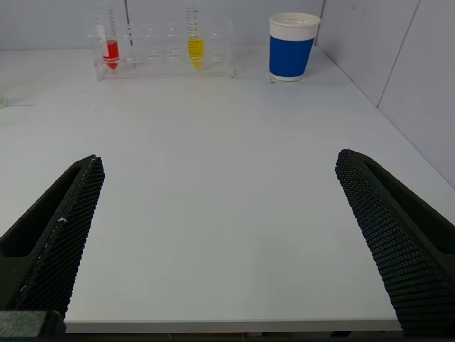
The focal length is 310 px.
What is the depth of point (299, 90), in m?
0.488
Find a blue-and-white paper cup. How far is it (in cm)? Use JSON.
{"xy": [294, 26], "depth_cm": 44.9}
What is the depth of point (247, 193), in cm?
30.9
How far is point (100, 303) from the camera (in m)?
0.222
